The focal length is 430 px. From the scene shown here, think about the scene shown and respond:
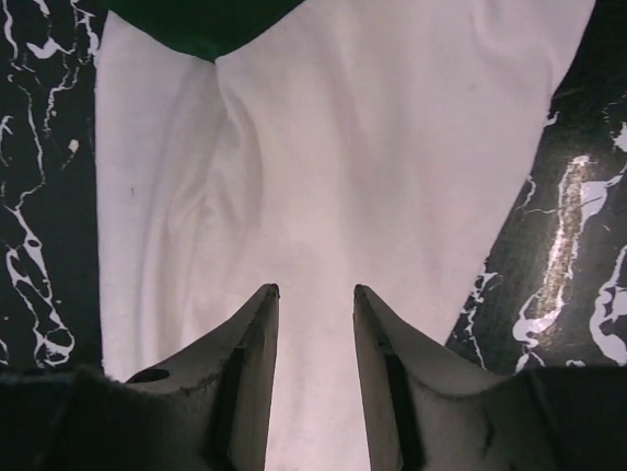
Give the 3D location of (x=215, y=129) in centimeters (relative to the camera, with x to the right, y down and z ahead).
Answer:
(-4.6, -4.9, 19.9)

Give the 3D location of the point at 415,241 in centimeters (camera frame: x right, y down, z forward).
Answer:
(5.2, 0.3, 22.0)

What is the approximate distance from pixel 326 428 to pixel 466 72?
209mm

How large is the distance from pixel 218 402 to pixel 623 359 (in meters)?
0.254

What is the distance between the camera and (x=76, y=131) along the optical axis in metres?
0.226

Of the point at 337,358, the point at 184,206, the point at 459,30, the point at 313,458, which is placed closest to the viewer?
the point at 459,30

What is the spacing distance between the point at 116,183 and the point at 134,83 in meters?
0.049

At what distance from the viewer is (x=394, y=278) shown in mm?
226

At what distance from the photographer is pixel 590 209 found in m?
0.211

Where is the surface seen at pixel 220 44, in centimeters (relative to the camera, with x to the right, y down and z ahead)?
(-4.1, -8.3, 18.8)

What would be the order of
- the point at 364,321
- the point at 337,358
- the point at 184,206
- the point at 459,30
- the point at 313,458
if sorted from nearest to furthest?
1. the point at 364,321
2. the point at 459,30
3. the point at 184,206
4. the point at 337,358
5. the point at 313,458

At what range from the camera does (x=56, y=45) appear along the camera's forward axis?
21.5 centimetres

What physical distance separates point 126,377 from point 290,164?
16.5 centimetres

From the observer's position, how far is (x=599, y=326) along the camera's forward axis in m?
0.228

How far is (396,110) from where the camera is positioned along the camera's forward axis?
0.657ft

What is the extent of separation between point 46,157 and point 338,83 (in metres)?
0.163

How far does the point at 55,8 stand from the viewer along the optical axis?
0.688 ft

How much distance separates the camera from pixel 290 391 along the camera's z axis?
0.816ft

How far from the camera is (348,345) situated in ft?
0.781

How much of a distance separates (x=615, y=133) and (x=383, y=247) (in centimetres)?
12.2

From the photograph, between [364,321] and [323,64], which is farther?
[323,64]

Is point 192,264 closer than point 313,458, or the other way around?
point 192,264
